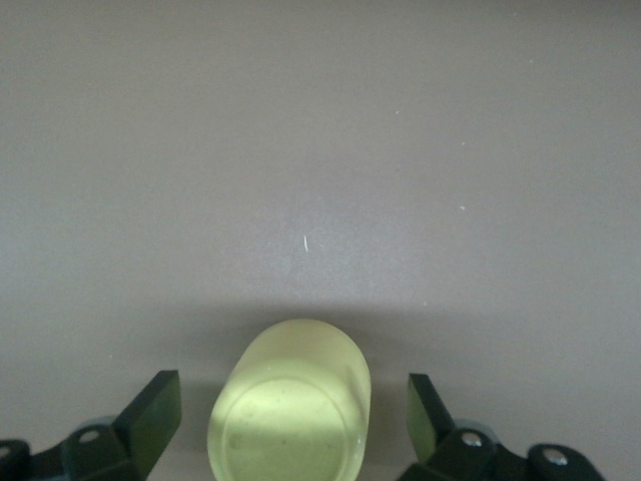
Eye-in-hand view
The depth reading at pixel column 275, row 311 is 22.1 centimeters.
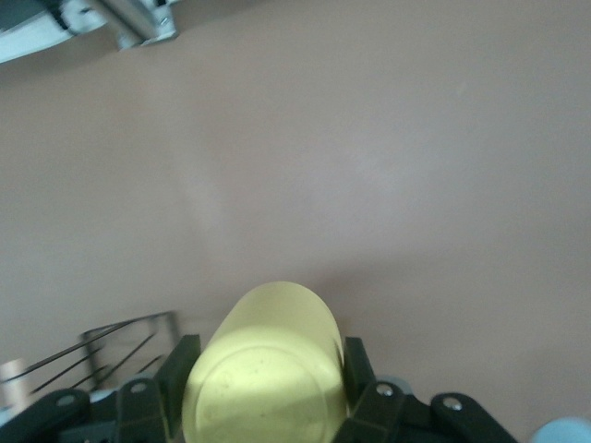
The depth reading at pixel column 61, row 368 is 49.3 centimeters.
